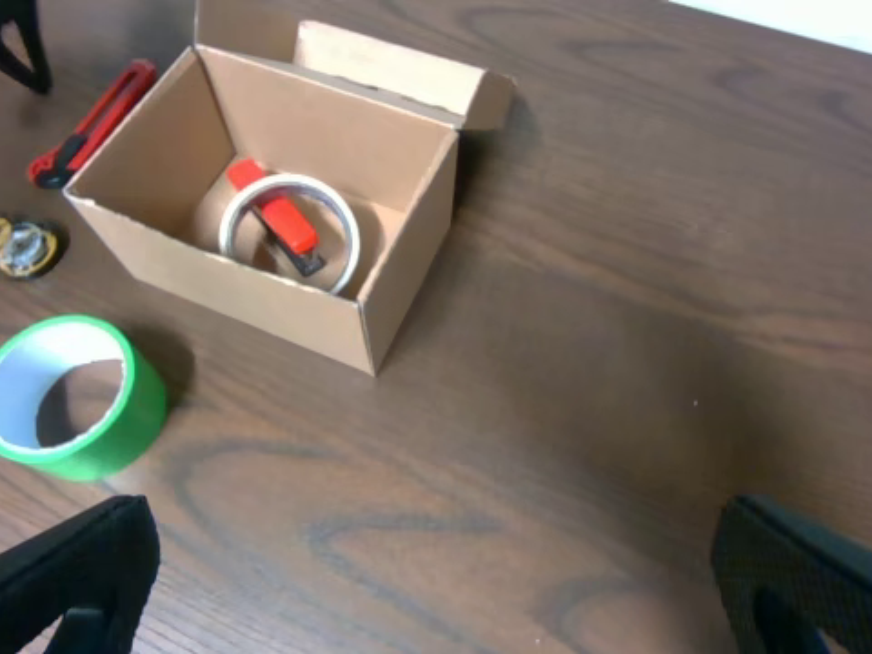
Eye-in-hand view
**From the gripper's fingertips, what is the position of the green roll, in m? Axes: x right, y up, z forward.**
(-0.226, 0.024, 0.273)

